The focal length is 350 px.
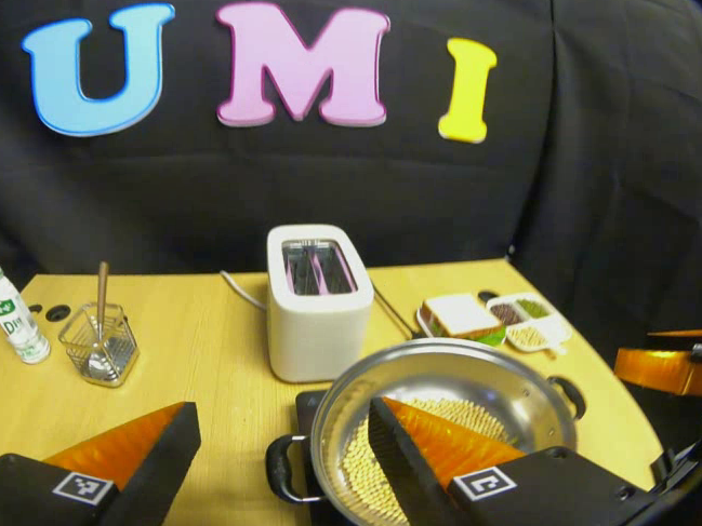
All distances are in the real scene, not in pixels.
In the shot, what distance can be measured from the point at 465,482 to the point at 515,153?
1008 mm

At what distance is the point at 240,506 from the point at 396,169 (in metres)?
0.791

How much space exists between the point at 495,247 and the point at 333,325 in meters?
0.831

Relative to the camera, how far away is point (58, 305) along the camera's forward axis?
20.15 inches

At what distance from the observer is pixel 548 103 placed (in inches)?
31.81

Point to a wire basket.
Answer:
(109, 348)

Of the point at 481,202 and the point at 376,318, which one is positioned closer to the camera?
the point at 376,318

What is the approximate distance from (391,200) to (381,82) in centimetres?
32.2

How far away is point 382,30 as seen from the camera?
1.931 ft

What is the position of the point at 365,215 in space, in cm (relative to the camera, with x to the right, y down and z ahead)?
(3.6, -13.0, 84.8)

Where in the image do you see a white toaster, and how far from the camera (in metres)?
(318, 301), 0.394 metres

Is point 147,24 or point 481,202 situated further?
point 481,202

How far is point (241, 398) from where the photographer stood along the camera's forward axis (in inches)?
17.21

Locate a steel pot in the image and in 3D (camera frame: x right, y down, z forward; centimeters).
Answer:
(453, 382), at (12.5, 15.8, 37.6)

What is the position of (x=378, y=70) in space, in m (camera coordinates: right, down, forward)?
(0.077, -0.462, 0.644)

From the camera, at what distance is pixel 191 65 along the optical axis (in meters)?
0.524

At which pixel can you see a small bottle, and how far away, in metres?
(13, 312), 0.327 metres

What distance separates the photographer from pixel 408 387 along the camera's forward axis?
36.7 cm

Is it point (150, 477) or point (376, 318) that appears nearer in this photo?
point (150, 477)

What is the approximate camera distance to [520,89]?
0.759 meters

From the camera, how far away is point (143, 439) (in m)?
0.090
